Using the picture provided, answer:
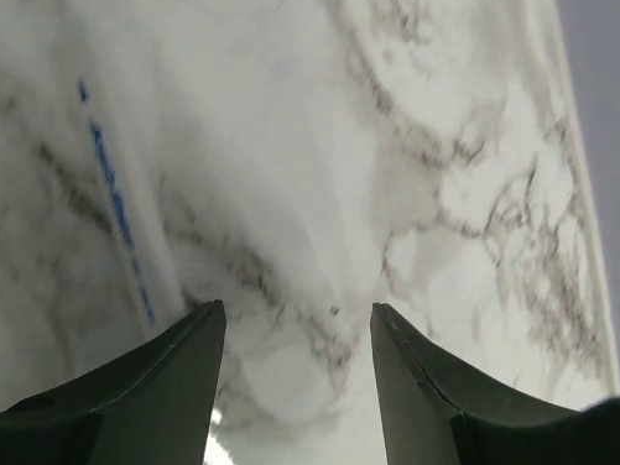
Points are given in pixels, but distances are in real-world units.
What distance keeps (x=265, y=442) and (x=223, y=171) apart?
0.306 ft

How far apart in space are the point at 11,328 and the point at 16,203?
0.101 ft

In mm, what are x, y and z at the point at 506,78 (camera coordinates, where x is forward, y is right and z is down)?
(202, 82, -64)

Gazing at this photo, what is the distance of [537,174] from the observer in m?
0.224

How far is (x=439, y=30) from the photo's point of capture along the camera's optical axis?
0.585 feet

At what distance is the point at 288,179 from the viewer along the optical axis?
154 mm

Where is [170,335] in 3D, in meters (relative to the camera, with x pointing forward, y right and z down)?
(0.114, -0.033, 0.025)

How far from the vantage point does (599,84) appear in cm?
24.3

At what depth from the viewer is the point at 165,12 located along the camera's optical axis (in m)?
0.127

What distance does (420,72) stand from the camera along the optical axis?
0.578 ft

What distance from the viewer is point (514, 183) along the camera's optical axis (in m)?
0.215

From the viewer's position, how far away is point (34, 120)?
0.115 meters

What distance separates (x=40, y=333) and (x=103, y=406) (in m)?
0.061

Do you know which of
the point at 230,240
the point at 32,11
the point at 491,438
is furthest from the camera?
the point at 230,240

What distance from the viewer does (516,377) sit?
0.241 metres

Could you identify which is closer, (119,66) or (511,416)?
(511,416)

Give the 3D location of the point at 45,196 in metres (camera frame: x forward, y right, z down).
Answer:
(0.118, -0.064, -0.009)

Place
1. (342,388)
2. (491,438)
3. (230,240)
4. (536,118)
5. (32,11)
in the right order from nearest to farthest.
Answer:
(491,438) → (32,11) → (230,240) → (342,388) → (536,118)

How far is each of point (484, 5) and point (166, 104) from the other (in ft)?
0.431

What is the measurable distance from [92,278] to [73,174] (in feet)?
0.089

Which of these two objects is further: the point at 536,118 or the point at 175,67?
the point at 536,118

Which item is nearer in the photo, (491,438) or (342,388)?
(491,438)

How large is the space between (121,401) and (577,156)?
239 mm
